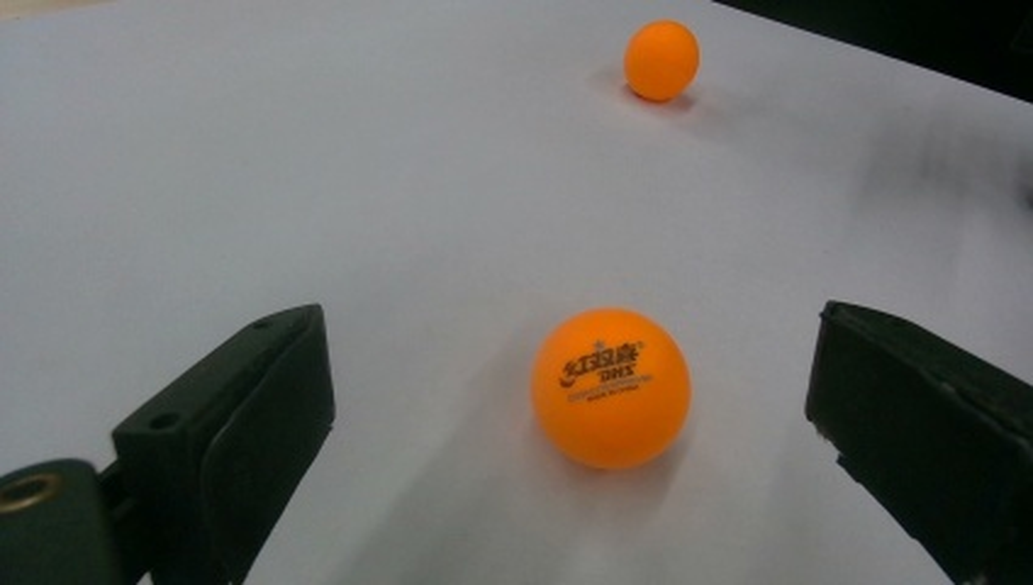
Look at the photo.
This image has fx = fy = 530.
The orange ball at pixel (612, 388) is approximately 37 millimetres in width.
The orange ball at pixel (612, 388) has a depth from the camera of 117 millimetres.
